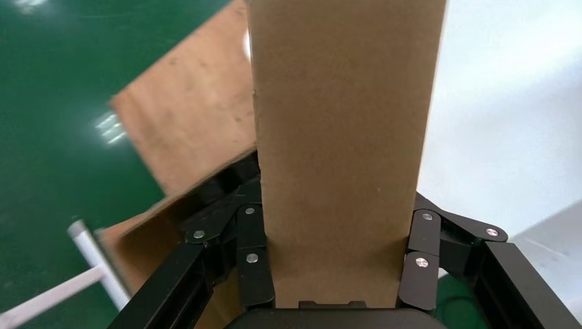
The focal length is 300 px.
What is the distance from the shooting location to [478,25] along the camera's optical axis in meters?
0.491

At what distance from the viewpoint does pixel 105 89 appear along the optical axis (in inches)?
22.11

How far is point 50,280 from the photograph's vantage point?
0.650 m

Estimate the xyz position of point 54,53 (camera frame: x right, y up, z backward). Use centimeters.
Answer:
(-44.7, 21.6, -55.7)

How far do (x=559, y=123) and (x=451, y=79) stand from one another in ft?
0.648

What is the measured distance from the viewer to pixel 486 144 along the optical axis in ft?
1.722

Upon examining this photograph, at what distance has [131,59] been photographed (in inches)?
21.53

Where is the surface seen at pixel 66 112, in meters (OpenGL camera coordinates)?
(-0.438, 0.109, -0.576)

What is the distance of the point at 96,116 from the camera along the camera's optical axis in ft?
1.880

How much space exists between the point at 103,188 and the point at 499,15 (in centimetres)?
78.8

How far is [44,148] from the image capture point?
1.948 ft

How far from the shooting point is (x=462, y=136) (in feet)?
1.728

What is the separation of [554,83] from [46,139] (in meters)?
0.940

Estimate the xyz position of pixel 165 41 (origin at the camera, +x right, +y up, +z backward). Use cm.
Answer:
(-22.8, 22.9, -53.6)

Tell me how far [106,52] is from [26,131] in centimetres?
23.8

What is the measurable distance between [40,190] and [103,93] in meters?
0.253

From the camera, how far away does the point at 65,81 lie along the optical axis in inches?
22.25

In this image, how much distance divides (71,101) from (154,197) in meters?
0.243
